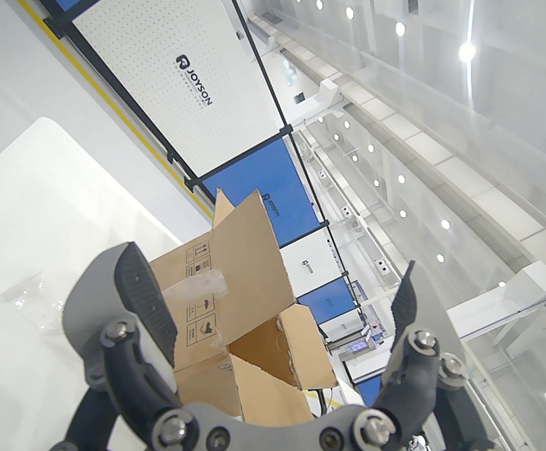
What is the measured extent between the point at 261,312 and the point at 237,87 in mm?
2385

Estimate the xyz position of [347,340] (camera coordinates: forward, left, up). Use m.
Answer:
(5.889, -1.709, -2.619)

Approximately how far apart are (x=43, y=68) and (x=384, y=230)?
24.409 ft

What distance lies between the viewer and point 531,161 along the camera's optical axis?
14.354 ft

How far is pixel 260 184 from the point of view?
9.857ft

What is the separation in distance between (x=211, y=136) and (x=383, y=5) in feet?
17.785

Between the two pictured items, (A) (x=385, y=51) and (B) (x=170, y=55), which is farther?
(A) (x=385, y=51)

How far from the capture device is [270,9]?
8980mm

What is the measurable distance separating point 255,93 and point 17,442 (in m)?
2.567

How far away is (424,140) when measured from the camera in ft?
20.243

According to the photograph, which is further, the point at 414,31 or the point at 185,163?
the point at 414,31

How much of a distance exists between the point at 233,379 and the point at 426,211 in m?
7.252

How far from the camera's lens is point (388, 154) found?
709.9 cm

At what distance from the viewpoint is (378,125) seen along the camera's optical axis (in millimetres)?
7219

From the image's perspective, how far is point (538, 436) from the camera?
4.572m

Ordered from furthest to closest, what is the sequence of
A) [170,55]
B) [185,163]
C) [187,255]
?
[185,163] > [170,55] > [187,255]

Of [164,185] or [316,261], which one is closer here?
[164,185]

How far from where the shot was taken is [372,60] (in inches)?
263.19

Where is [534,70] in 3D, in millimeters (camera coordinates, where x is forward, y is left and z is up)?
(3757, -3836, 2301)

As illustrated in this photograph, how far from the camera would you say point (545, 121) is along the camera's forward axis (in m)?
3.931

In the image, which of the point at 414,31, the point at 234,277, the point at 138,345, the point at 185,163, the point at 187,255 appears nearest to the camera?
the point at 138,345

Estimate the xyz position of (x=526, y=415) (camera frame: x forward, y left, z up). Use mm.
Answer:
(4840, -5346, -3955)

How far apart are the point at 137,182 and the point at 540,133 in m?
5.741
